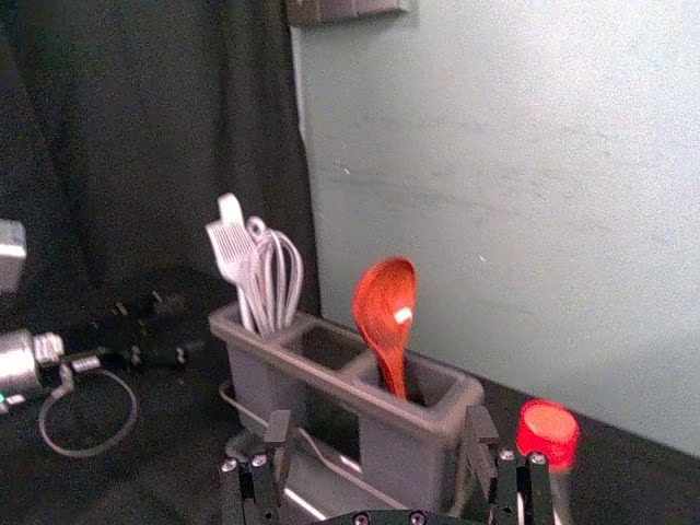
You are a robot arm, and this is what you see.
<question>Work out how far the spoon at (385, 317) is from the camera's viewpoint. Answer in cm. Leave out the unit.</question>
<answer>31</answer>
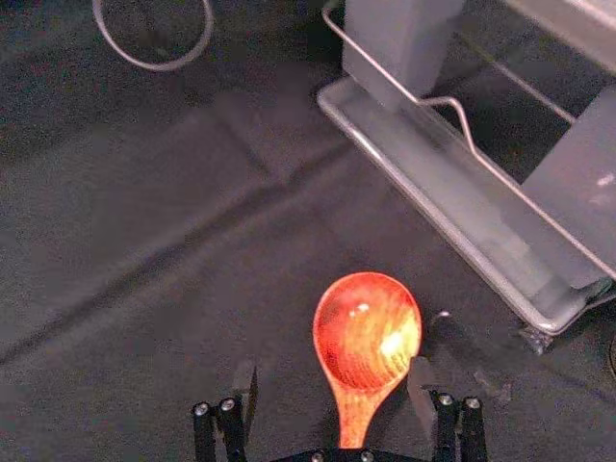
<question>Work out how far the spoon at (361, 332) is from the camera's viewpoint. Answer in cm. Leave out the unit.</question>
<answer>23</answer>
